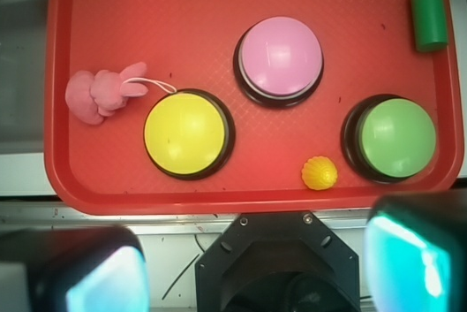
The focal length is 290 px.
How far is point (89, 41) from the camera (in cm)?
28.3
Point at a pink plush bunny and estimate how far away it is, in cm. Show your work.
Position in the image: (94, 98)
Edges: (104, 70), (110, 115)
Span in the image = sqrt((110 - 104)^2 + (115 - 70)^2) = 45 px
Physical span: about 4.1 cm
Distance from the camera = focal length * physical span / span in the image = 290 * 4.1 / 45 = 26.4 cm
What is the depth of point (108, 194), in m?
0.278
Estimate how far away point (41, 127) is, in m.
0.284
